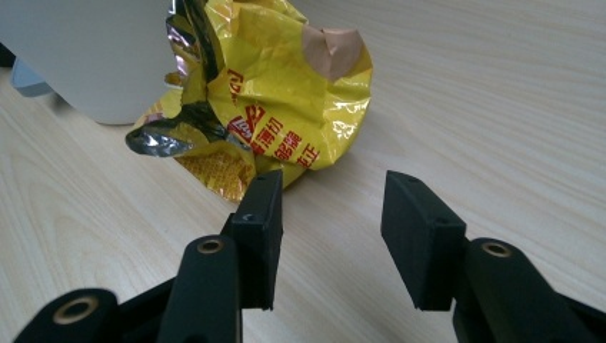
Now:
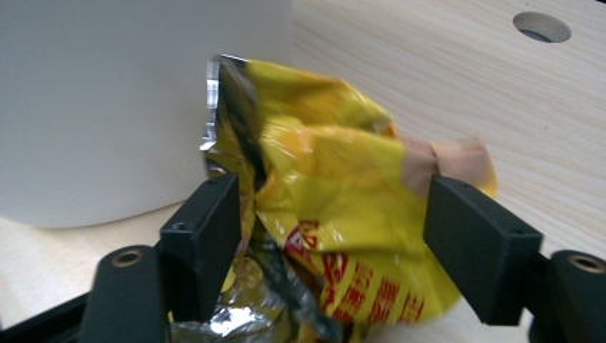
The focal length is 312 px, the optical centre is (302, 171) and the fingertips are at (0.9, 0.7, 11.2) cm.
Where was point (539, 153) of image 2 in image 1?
[499, 54]
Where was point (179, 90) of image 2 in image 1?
out of view
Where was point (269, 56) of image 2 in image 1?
out of view
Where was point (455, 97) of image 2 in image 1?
[428, 20]
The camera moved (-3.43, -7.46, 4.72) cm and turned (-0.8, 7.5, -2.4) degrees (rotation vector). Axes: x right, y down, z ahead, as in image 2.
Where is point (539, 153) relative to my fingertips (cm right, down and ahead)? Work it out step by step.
In image 1: (499, 54)
Lens distortion: small
With the camera's turn undone = (499, 54) rotated by (0.8, -7.5, 2.4) degrees = (451, 64)
Disparity in y = 64 - 153 = -89 px
Pixels from centre = 64 - 171 = -107 px
Depth = (focal length · move down - pixels from centre · move ahead) / disparity = (312 · (-7.46) - (-107) · 4.72) / (-89) = (-2327.52 - (-505.04)) / (-89) = -1822.48 / (-89) = 20.5 cm
Right of the camera ≈ 15.8 cm
Down from the camera ≈ -1.2 cm
From the fingertips = (right, down, depth) - fingertips = (15.8, -1.2, 20.5) - (0.9, 0.7, 11.2) = (14.9, -1.9, 9.3) cm
Between the fingers? no
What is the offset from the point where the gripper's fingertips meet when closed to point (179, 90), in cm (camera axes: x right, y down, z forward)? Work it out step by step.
In image 1: out of view, so can't triangulate
Depth by eye ≈ 12.6 cm
Right of the camera = (x - centre x) · depth / focal length = (179 - 302) · 12.6 / 312 = -5.0 cm
Down from the camera = (y - centre y) · depth / focal length = (90 - 171) · 12.6 / 312 = -3.3 cm
From the fingertips = (right, down, depth) - fingertips = (-5.0, -3.3, 12.6) - (0.9, 0.7, 11.2) = (-5.9, -4.0, 1.4) cm
Between the fingers? no
